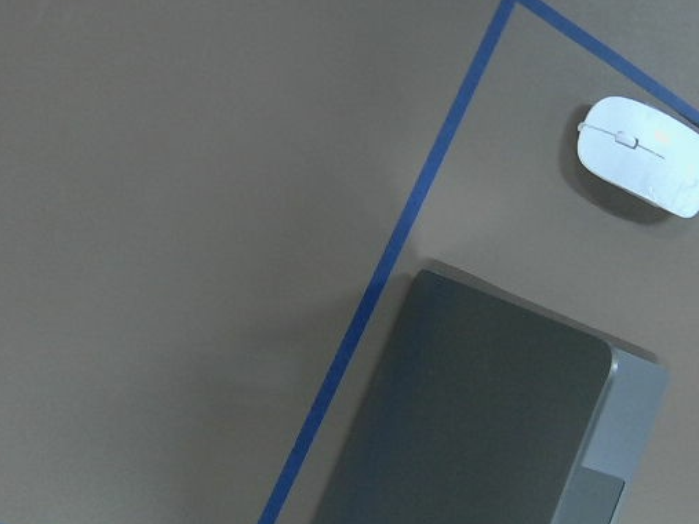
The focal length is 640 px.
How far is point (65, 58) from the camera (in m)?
0.322
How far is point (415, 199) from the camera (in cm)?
39.6
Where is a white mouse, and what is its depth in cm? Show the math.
Position in the image: (633, 145)
Edge pixels: (627, 191), (665, 114)
Span in the image = sqrt((665 - 627)^2 + (191 - 114)^2) = 86 px
Actual span: about 5.8 cm
Depth = focal length * actual span / span in the image = 640 * 5.8 / 86 = 43.2 cm
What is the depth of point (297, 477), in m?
0.383
